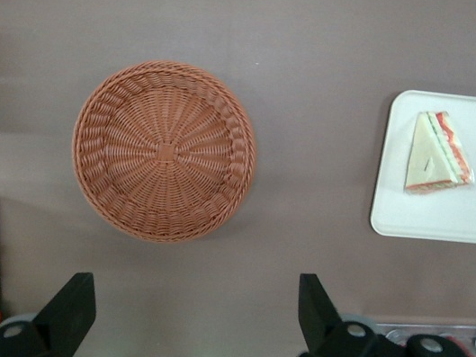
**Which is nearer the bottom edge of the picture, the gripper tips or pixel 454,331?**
Pixel 454,331 is nearer the bottom of the picture than the gripper tips.

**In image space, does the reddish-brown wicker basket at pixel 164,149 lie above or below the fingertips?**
In the image, the reddish-brown wicker basket at pixel 164,149 is above the fingertips.

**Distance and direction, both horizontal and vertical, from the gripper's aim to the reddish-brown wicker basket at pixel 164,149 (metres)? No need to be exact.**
Adjust 0.09 m to the left and 0.01 m up.

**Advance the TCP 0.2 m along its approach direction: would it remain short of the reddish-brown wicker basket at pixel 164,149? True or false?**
True

